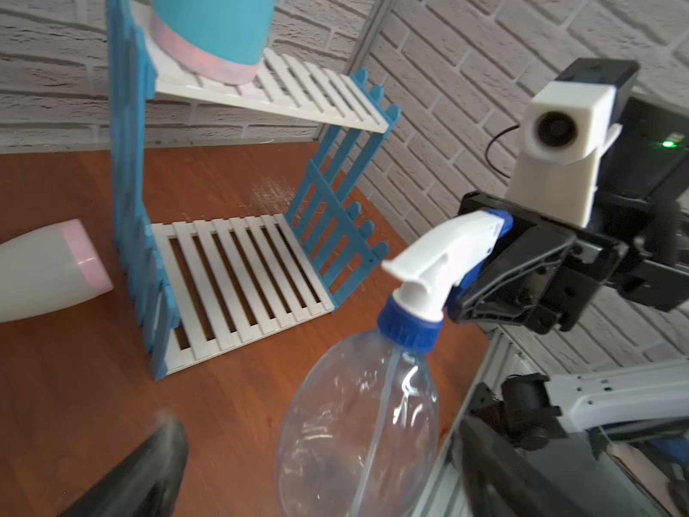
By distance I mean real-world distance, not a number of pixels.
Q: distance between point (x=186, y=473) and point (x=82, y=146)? 20.5 in.
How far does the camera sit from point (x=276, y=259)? 19.9 in.
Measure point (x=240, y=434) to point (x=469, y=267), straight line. 12.9 in.
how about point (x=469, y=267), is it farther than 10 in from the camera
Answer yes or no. No.
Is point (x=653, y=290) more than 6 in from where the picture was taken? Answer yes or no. Yes.
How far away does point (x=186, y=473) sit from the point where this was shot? 11.4 in.
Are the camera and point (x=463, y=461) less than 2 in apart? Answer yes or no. No.
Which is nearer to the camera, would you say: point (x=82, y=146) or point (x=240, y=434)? Point (x=240, y=434).
